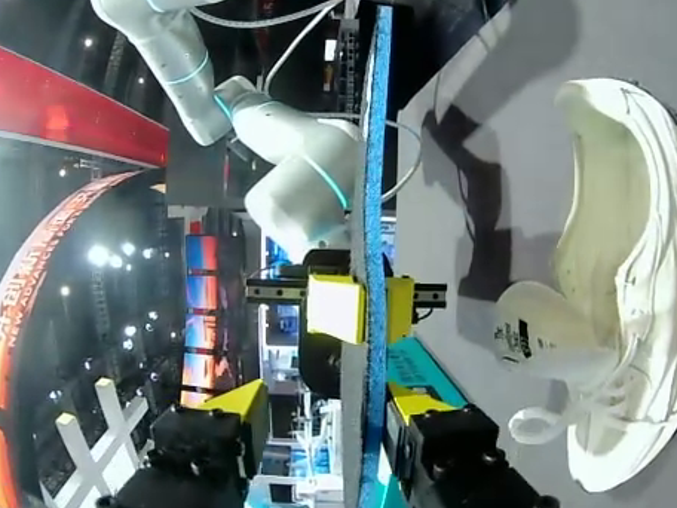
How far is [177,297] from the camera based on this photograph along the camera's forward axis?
5884mm

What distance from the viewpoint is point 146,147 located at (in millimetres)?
4187

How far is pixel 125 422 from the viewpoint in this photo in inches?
145.82

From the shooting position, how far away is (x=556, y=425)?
0.472 feet

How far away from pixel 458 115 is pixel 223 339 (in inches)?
242.28

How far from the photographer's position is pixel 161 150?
15.059 feet

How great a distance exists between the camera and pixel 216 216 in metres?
5.800

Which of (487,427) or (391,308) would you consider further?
(391,308)

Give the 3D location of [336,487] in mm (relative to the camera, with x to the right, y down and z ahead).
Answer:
(-35, 3670, 3953)

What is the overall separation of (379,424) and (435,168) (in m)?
0.624

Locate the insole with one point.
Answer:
[364, 213]

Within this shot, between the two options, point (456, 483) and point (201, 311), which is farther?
point (201, 311)

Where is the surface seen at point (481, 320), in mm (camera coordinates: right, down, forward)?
(216, 97, 431)

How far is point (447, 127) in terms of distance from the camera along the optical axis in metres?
0.561

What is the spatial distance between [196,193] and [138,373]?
4.760m

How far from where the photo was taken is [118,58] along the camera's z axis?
11.818 ft

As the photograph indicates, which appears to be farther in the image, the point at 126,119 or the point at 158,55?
the point at 126,119

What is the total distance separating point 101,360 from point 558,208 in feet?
19.269
